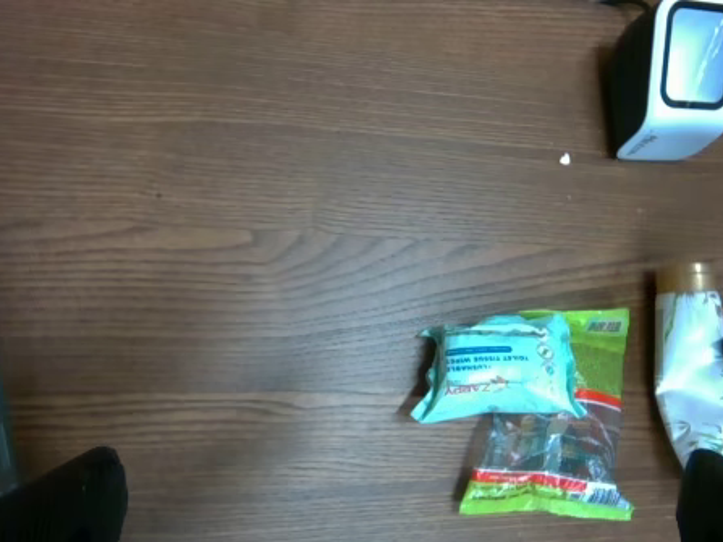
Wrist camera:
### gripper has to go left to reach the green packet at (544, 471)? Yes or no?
No

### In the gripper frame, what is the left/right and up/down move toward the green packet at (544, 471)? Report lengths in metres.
You'd move 0.116 m to the right and 0.232 m down.

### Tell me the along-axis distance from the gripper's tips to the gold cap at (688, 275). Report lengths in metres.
0.342 m in the pointing direction.

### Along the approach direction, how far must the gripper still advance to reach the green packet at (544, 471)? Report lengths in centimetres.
Something like 23.4 cm.

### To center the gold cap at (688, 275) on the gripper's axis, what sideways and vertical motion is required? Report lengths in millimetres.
To center the gold cap at (688, 275) on the tool axis, the gripper moves 254 mm to the right and 114 mm down.

